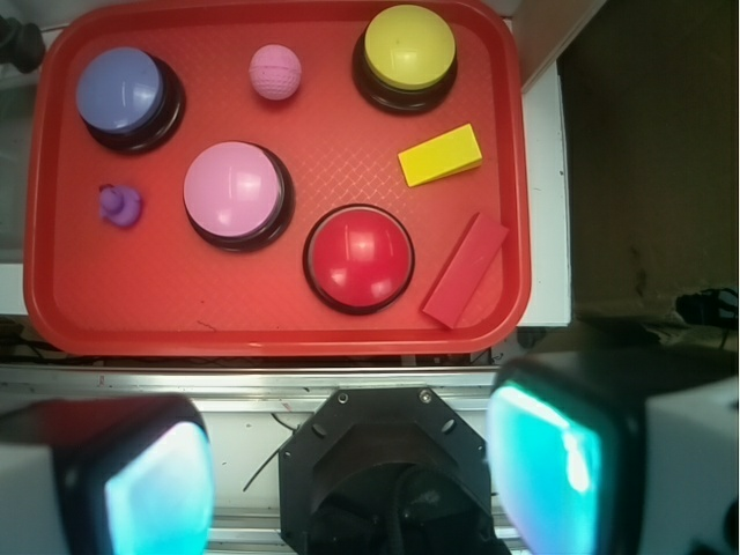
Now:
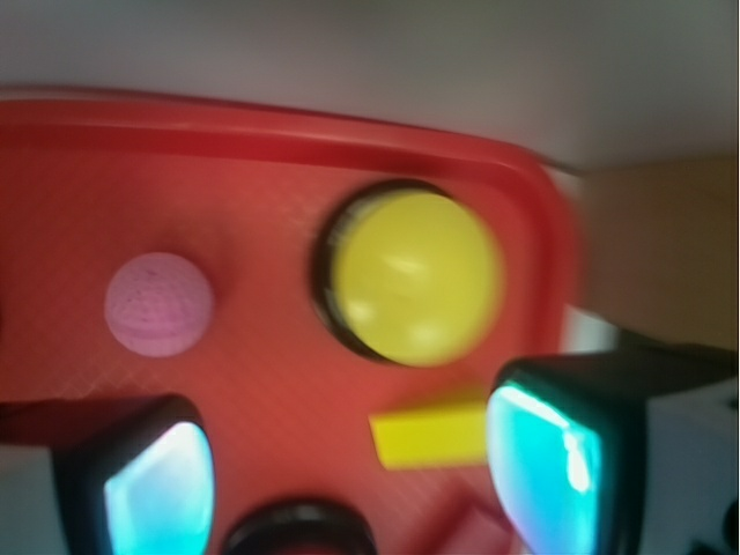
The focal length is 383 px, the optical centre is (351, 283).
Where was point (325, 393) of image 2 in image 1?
[367, 139]
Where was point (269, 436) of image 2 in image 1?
[335, 166]
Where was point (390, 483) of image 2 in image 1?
[416, 200]
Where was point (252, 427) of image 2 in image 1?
[324, 160]
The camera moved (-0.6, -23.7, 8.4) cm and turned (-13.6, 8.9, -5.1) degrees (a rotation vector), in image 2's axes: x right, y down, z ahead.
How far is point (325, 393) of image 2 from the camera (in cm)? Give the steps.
Same point in image 1: (367, 139)
Lens distortion: small
With the camera's turn undone = (367, 139) rotated by (13.6, -8.9, 5.1) degrees = (324, 22)
Parallax in y = 22 - 393 = -371 px
Pixels from centre = 22 - 283 = -261 px
Depth = (focal length * move down - pixels from centre * move ahead) / parallax = (383 * (-23.7) - (-261) * 8.4) / (-371) = (-9077.1 - (-2192.4)) / (-371) = -6884.7 / (-371) = 18.6 cm
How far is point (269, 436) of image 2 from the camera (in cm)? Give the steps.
Same point in image 1: (335, 166)
Lens distortion: small
With the camera's turn undone = (335, 166) rotated by (13.6, -8.9, 5.1) degrees = (285, 49)
Parallax in y = 49 - 436 = -387 px
Pixels from centre = 49 - 283 = -234 px
Depth = (focal length * move down - pixels from centre * move ahead) / parallax = (383 * (-23.7) - (-234) * 8.4) / (-387) = (-9077.1 - (-1965.6)) / (-387) = -7111.5 / (-387) = 18.4 cm
